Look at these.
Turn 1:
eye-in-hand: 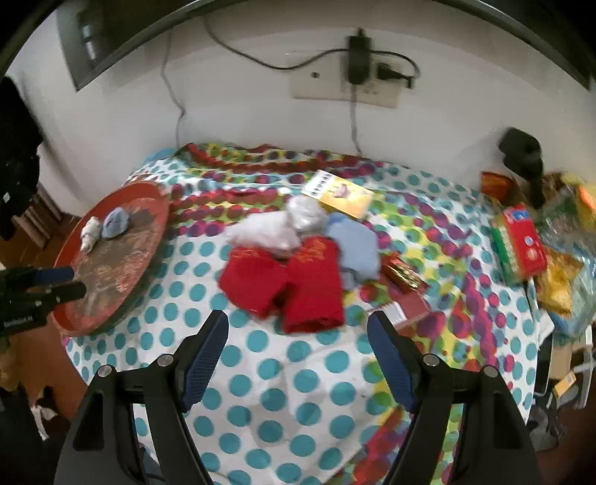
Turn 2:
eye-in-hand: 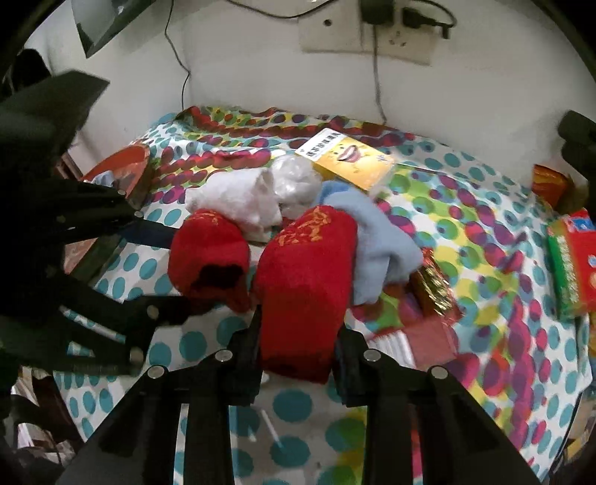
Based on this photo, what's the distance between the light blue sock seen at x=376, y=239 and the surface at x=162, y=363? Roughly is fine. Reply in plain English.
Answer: The actual distance between the light blue sock seen at x=376, y=239 and the surface at x=162, y=363 is close to 18 centimetres.
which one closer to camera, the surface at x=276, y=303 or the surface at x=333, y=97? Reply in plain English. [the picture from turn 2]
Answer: Of the surface at x=276, y=303 and the surface at x=333, y=97, the one in front from the camera's view is the surface at x=276, y=303.
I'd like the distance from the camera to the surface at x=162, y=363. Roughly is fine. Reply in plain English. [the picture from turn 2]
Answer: Looking through the camera, the surface at x=162, y=363 is about 14 centimetres away.
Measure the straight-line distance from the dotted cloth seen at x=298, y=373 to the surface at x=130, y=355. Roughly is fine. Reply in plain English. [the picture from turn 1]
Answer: The dotted cloth seen at x=298, y=373 and the surface at x=130, y=355 sit about 22 centimetres from each other.
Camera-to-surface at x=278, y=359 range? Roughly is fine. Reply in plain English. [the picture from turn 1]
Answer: The distance from the camera to the surface at x=278, y=359 is 21 centimetres.
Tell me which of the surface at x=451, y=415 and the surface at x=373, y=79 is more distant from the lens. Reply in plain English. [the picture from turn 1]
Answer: Between the surface at x=451, y=415 and the surface at x=373, y=79, the greater distance from the camera belongs to the surface at x=373, y=79.
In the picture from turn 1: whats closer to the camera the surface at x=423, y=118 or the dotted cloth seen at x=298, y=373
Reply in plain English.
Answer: Between the surface at x=423, y=118 and the dotted cloth seen at x=298, y=373, the one closer to the camera is the dotted cloth seen at x=298, y=373.
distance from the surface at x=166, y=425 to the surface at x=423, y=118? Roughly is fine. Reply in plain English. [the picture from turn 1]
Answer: The vector from the surface at x=166, y=425 to the surface at x=423, y=118 has a length of 42 centimetres.
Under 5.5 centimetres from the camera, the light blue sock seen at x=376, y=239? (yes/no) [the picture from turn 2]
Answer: No
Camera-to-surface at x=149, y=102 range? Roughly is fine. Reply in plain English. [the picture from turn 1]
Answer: Seen from the camera, the surface at x=149, y=102 lies at a depth of 37 centimetres.
